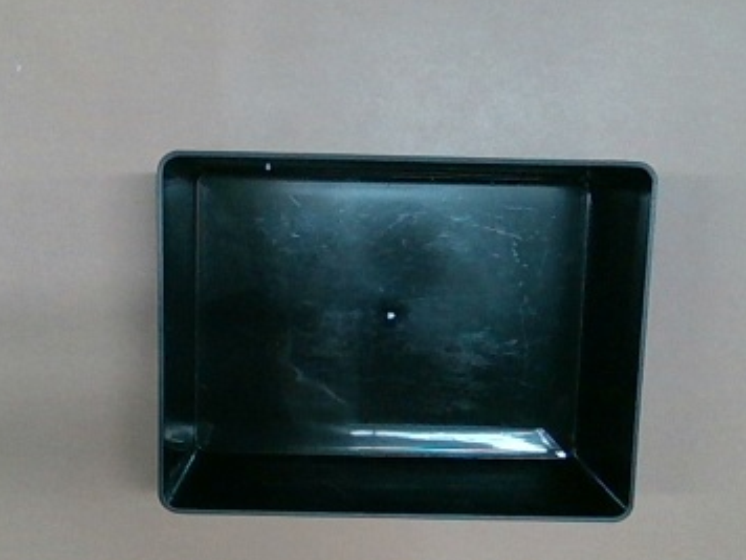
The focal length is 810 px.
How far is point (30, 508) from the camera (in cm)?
65.5
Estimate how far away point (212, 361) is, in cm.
64.0
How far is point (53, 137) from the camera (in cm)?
61.9
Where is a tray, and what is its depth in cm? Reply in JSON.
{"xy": [399, 336], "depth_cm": 63.6}
